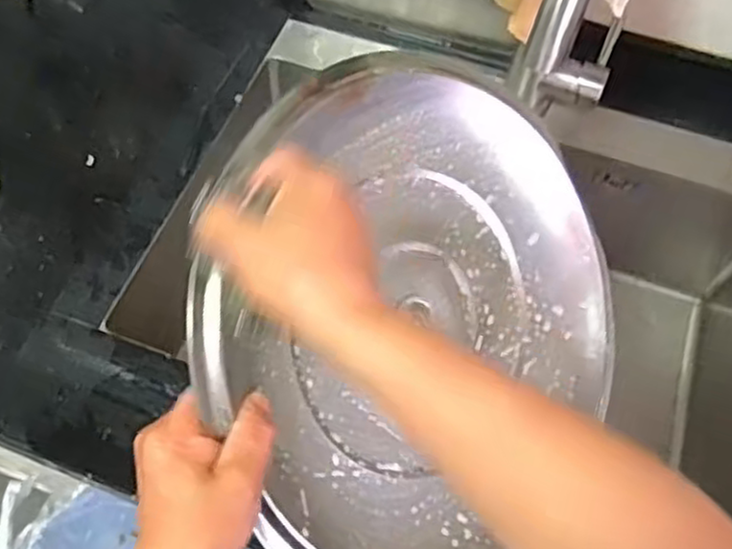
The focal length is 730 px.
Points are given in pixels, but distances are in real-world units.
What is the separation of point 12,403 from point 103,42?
0.429m

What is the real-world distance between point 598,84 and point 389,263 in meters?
0.331

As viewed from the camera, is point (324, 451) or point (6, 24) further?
point (6, 24)

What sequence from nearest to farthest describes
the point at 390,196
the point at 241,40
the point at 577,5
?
the point at 577,5 → the point at 390,196 → the point at 241,40

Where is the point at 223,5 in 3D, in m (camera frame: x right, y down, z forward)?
(-0.162, -0.305, 0.811)

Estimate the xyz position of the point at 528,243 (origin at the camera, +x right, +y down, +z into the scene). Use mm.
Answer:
(120, -24, 551)

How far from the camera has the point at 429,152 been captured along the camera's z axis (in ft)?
1.627

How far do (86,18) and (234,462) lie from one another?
26.30 inches

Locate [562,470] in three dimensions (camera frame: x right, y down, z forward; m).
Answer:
(0.076, 0.076, 0.293)

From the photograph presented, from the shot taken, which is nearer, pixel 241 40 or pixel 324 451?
pixel 324 451

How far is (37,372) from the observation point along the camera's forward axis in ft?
1.954

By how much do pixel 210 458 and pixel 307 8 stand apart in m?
0.581

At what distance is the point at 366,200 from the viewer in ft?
1.543

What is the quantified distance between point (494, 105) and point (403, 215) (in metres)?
0.102

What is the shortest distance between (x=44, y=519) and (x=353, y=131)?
0.408m

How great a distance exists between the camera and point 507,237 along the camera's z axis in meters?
0.543

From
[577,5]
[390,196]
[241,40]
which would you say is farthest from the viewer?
[241,40]

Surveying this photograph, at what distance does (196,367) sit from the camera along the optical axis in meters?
0.370

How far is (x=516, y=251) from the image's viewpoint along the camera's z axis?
54.9cm

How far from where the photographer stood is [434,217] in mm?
507

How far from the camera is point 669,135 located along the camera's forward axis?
2.481 ft

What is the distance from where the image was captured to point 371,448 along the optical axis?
18.41 inches
